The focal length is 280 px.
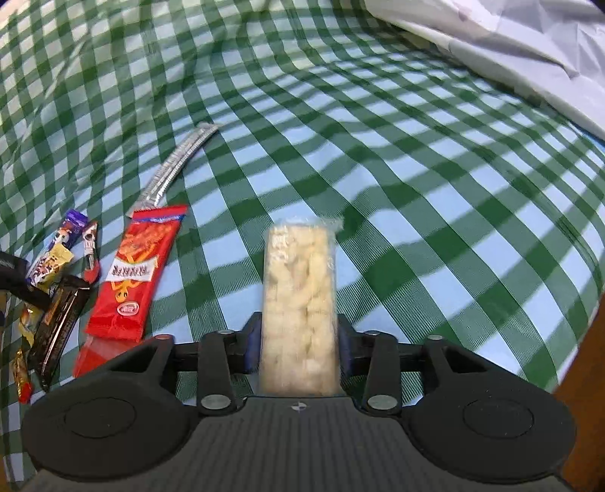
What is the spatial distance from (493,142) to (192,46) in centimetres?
46.9

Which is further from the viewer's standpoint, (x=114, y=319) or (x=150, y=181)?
(x=150, y=181)

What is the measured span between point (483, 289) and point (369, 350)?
10.3 centimetres

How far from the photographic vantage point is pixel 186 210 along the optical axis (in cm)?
24.3

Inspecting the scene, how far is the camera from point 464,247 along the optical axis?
16.7 cm

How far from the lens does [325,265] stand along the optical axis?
14.1cm

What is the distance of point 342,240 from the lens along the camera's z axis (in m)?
0.188

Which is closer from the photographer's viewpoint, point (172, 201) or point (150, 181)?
point (172, 201)

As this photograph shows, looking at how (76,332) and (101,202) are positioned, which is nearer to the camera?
(76,332)

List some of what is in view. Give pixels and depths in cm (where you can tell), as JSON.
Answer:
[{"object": "cloth", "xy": [416, 170], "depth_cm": 21.9}, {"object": "white plastic bag", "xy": [511, 45]}, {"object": "red packet", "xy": [132, 273], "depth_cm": 19.8}, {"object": "clear pale rice-cracker bar", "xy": [299, 295]}]

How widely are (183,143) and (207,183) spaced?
0.327ft

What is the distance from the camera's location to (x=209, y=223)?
0.735 ft

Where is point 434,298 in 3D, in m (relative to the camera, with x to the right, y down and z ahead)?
(0.077, 0.026, 0.150)

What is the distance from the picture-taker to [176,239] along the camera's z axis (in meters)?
0.222

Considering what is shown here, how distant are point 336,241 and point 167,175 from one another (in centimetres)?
21.0

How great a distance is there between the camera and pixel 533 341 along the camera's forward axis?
0.123 metres

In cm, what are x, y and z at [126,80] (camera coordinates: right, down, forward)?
(-28.9, -28.6, 33.6)

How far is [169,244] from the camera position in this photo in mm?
217
